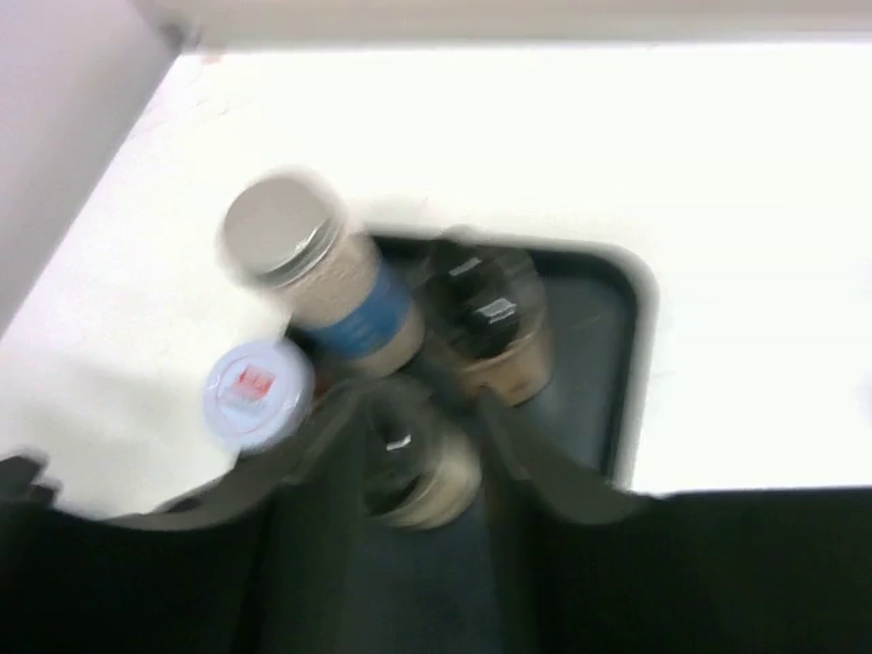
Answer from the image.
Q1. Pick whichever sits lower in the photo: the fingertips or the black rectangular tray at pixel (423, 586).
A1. In the photo, the black rectangular tray at pixel (423, 586) appears lower than the fingertips.

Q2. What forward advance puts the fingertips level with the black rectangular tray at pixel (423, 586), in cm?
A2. Close to 0.6 cm.

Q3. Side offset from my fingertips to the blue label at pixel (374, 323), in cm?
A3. Estimate: 3.2 cm to the left.

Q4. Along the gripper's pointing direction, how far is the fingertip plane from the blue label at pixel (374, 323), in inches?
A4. 4.9 in ahead.

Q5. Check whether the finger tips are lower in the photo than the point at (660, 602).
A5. No.

